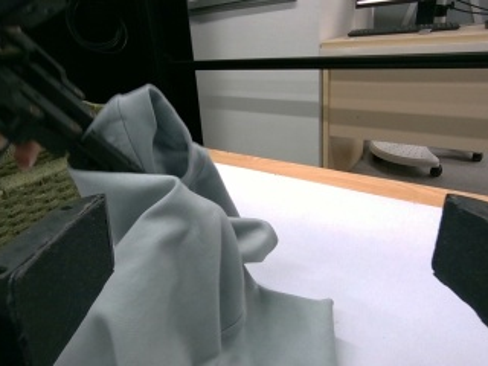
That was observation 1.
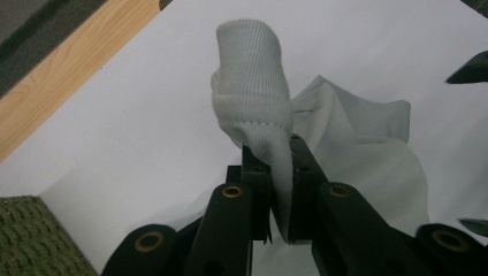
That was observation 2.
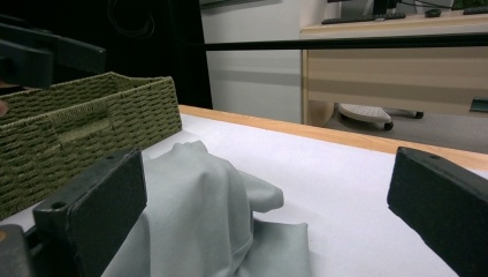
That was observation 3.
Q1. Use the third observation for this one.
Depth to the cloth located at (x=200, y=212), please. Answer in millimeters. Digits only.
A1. 188

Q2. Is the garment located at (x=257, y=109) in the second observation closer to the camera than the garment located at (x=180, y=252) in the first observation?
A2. Yes.

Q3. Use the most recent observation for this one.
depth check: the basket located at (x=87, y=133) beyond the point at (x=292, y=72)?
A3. No.

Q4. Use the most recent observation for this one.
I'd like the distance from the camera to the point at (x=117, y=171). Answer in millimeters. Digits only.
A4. 72

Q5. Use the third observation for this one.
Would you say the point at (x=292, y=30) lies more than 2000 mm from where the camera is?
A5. No.

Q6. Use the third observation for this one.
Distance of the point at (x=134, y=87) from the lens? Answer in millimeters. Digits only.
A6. 601

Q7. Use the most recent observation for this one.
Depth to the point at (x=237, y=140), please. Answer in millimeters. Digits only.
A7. 486

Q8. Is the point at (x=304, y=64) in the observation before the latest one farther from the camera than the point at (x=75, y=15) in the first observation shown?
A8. No.

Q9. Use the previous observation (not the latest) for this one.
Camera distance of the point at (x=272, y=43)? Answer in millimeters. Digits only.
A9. 84

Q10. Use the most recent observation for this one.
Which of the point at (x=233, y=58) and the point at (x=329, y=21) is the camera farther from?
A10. point at (x=233, y=58)

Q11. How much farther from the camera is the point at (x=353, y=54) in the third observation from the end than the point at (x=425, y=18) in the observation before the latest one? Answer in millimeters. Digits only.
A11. 1002

